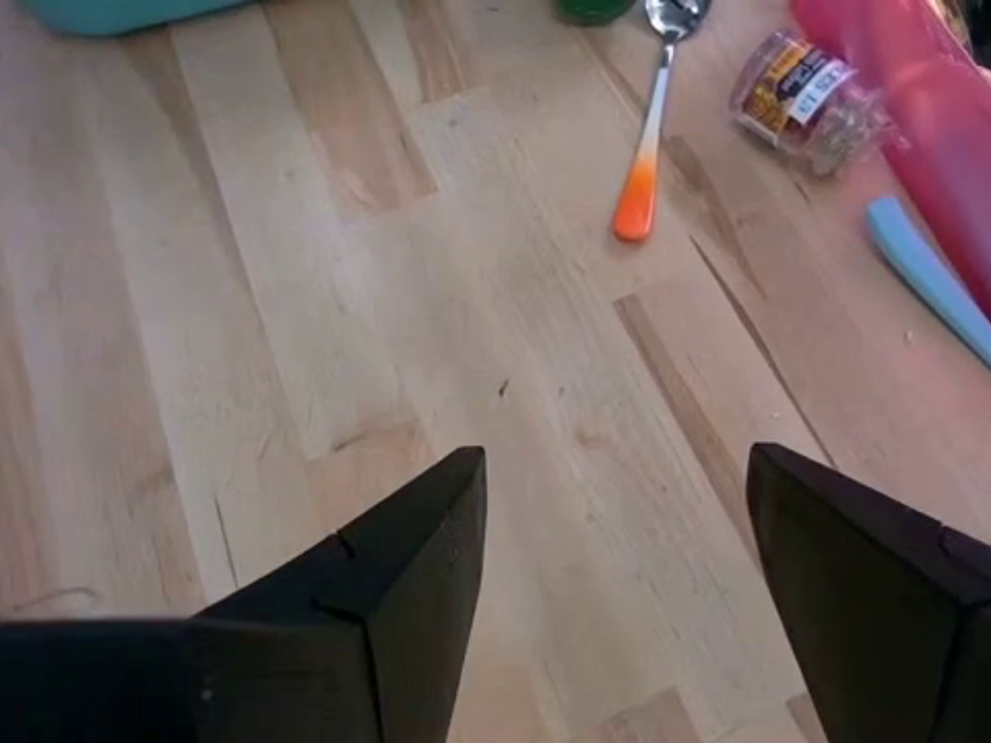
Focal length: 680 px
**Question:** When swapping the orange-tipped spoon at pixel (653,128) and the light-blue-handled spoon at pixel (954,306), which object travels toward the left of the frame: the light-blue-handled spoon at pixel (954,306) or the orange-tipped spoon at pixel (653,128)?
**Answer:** The light-blue-handled spoon

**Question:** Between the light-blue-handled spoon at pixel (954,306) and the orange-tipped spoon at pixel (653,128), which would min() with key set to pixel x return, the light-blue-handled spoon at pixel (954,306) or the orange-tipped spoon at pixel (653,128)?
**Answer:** The orange-tipped spoon

